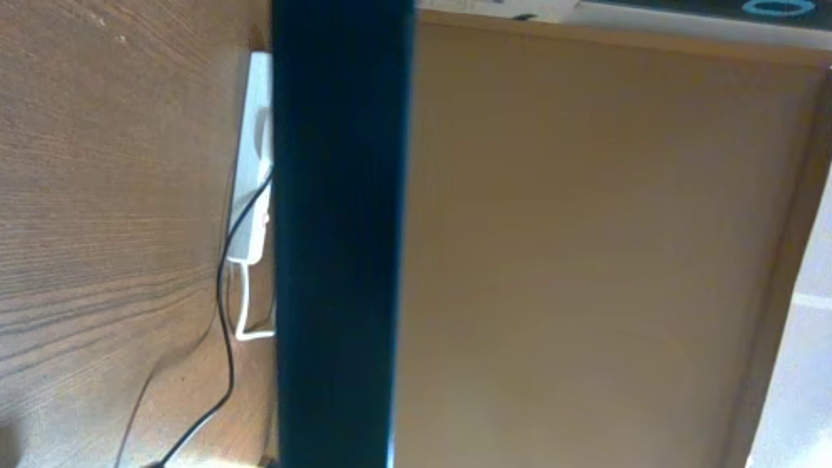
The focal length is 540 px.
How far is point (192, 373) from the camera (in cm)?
51.0
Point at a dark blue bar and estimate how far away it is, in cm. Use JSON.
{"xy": [341, 40], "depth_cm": 5.0}
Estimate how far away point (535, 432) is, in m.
0.910
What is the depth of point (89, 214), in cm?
29.5
